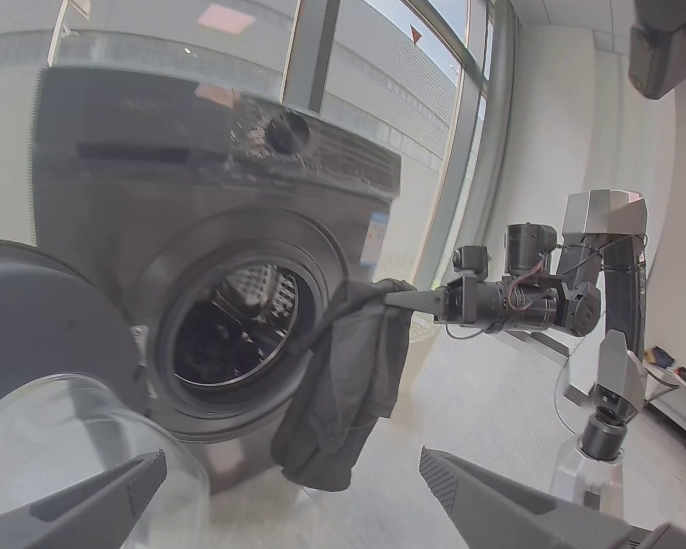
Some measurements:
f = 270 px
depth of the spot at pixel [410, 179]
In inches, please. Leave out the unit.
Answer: 69.7
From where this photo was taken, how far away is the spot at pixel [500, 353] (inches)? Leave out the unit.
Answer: 75.5
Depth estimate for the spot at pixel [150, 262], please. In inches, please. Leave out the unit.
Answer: 11.0
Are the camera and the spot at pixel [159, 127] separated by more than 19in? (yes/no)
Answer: No
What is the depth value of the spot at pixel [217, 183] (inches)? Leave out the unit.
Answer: 12.1
